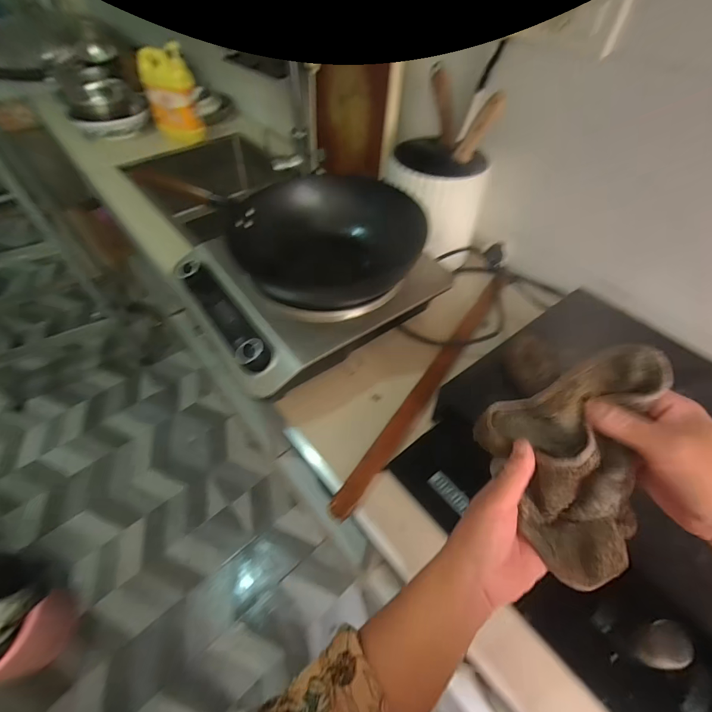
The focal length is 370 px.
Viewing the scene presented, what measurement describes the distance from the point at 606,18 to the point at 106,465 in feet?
5.409

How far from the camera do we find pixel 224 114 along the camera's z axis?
1324 millimetres

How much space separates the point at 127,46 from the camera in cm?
136.1

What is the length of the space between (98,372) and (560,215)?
5.335 feet

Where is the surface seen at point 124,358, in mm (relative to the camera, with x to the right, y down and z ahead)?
(-977, 11, 1567)

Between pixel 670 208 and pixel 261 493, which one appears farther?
pixel 261 493

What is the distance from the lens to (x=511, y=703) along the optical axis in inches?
14.40

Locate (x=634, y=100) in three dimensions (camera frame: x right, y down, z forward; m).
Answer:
(0.380, -0.349, 0.506)

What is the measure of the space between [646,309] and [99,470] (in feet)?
5.191

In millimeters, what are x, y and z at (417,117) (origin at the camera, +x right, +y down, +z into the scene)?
(125, -485, 755)

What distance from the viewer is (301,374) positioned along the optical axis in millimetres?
522

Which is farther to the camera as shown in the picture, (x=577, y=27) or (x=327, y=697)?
(x=577, y=27)

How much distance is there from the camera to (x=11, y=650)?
78.6 cm

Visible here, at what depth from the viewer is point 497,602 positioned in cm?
27.1

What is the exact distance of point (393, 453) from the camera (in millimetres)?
519

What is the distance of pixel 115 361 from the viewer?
60.45 inches

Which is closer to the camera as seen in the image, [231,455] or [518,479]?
[518,479]

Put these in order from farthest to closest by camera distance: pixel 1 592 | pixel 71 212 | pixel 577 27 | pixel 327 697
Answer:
pixel 71 212, pixel 1 592, pixel 577 27, pixel 327 697

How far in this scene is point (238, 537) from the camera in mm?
1175

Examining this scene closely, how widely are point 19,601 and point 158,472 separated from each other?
464mm

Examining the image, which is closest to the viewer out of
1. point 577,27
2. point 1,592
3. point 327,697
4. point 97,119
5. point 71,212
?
point 327,697

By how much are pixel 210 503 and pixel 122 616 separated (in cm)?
34.2

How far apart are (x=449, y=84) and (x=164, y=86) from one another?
2.772ft
